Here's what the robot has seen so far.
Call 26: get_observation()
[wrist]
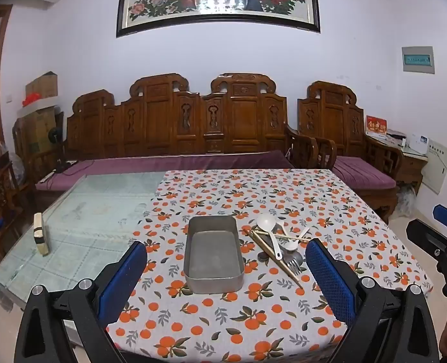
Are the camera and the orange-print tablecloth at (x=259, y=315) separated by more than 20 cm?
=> Yes
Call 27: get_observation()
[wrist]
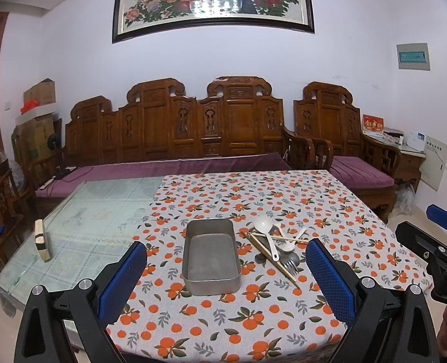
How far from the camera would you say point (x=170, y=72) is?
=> 143.5 cm
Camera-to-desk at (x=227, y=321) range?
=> 30.8 cm
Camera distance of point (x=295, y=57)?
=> 137.9 cm
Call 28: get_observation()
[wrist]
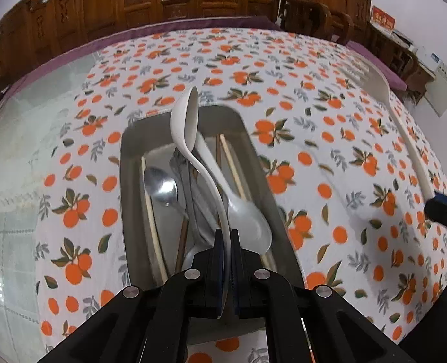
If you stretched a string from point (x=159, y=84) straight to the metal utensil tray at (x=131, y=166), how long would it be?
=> 18.5 cm
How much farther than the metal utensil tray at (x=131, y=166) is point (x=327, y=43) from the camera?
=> 30.4 cm
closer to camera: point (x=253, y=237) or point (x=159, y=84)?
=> Point (x=253, y=237)
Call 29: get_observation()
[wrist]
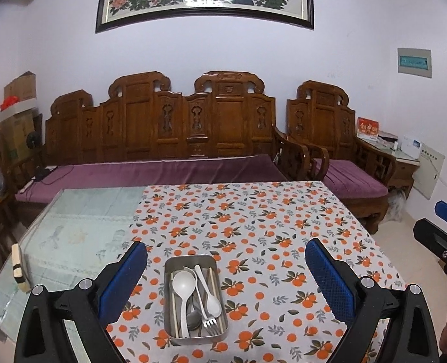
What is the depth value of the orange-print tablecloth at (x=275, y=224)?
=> 63.5 cm
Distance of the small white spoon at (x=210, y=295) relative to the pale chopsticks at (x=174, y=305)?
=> 8.6 cm
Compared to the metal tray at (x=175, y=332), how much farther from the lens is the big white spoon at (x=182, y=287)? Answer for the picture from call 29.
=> 8.9 cm
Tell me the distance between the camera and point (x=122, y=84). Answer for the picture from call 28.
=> 30.5 cm
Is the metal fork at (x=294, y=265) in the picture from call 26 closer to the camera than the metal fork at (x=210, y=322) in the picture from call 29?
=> No
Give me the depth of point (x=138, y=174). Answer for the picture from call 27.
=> 128.7 cm
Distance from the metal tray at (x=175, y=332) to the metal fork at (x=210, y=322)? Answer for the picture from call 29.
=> 7.6 cm
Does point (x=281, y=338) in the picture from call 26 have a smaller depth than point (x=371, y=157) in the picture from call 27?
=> Yes
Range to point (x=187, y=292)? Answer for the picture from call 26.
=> 36.3 cm
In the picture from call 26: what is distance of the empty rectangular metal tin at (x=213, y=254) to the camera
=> 46.3 cm
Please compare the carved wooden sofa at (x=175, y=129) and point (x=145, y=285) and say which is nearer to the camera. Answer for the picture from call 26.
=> Point (x=145, y=285)
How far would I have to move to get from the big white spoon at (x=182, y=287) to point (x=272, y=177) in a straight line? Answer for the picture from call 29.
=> 92.0 cm
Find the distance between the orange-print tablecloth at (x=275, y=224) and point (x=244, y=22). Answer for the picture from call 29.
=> 147.4 cm
